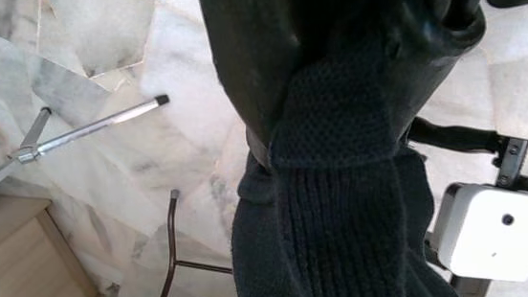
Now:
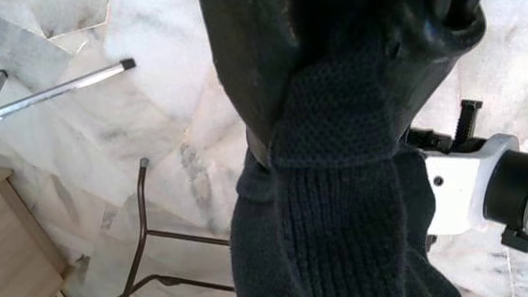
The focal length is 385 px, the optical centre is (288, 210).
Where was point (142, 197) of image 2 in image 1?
[171, 227]
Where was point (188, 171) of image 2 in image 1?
[218, 202]
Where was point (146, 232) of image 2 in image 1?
[176, 262]
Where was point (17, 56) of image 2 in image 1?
[61, 94]
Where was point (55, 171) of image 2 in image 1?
[90, 201]
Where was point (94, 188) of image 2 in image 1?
[126, 218]
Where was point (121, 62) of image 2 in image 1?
[155, 98]
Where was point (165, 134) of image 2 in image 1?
[196, 166]
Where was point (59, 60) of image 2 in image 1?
[99, 98]
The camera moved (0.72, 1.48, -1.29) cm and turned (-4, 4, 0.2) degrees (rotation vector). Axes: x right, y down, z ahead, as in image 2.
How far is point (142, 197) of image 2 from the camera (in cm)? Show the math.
In image 1: (171, 227)
Lens distortion: small
Without the rotation = (171, 227) rotated by (4, -4, -0.2) degrees = (141, 201)
Disparity in y = 201 − 197 = 4 px, too small to triangulate
Depth ≈ 117.7 cm
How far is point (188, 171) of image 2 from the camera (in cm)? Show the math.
In image 1: (218, 202)
Lens distortion: small
Without the rotation = (218, 202) rotated by (4, -4, -0.2) degrees = (189, 175)
Disparity in y = 175 − 171 = 4 px, too small to triangulate
Depth ≈ 118.8 cm
